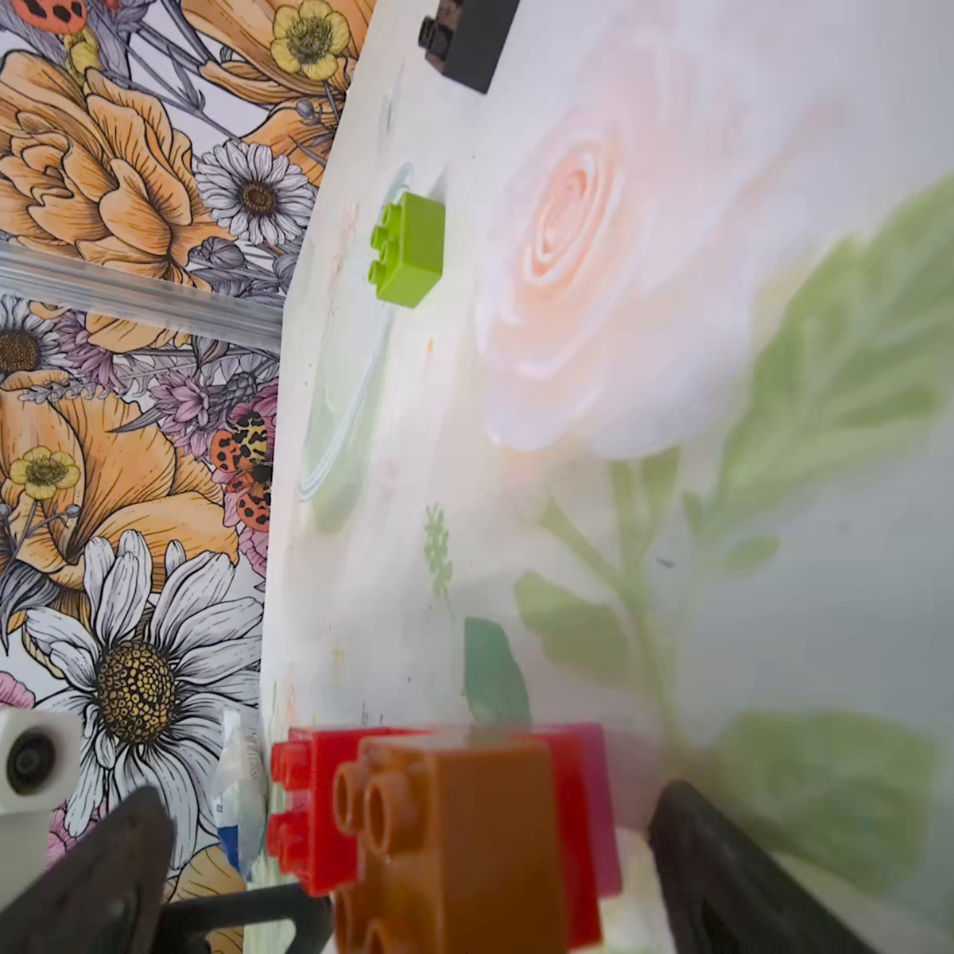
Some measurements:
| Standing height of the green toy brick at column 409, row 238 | 2.1 cm |
